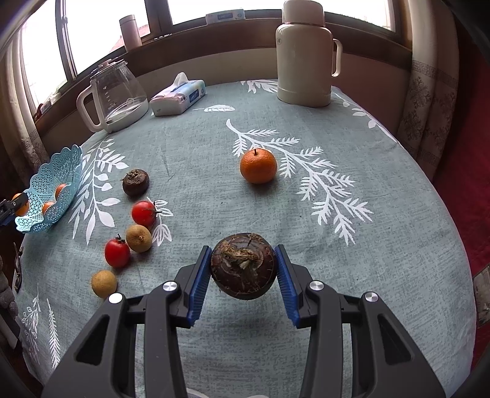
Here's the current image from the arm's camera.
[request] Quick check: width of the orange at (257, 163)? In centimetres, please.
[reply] 4 centimetres
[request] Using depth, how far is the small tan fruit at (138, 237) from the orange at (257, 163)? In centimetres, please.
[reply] 14 centimetres
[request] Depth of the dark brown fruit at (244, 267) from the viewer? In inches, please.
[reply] 4 inches
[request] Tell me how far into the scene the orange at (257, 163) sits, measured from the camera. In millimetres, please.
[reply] 188 millimetres
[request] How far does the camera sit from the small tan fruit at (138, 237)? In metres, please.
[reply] 0.16 metres
